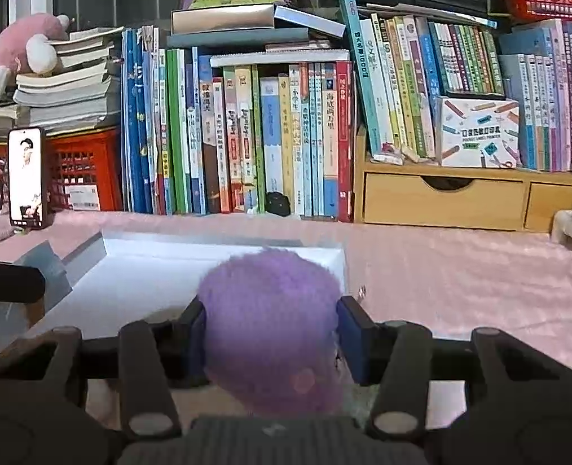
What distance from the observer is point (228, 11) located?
55.4cm

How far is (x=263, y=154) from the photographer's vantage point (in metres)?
0.627

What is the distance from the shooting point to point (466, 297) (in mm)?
394

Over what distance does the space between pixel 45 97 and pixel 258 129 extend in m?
0.345

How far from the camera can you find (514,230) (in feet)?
1.774

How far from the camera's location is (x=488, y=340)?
0.271ft

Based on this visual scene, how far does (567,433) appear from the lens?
48 mm

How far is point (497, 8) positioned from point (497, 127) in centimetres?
27.2

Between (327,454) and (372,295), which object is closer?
(327,454)

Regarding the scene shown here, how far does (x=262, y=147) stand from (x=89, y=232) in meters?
0.286

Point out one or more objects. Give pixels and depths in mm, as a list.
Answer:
- fluffy purple plush (272,328): 119 mm

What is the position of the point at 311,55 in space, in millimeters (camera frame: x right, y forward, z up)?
(35, 537, 240)

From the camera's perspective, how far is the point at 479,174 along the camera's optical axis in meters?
0.531

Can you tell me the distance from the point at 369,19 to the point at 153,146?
374 millimetres

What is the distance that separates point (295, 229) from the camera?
0.576m

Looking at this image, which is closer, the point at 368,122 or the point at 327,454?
the point at 327,454

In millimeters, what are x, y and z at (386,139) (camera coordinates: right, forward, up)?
(147, 594, 135)

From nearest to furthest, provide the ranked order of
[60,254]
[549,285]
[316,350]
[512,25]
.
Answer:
[316,350] < [549,285] < [60,254] < [512,25]
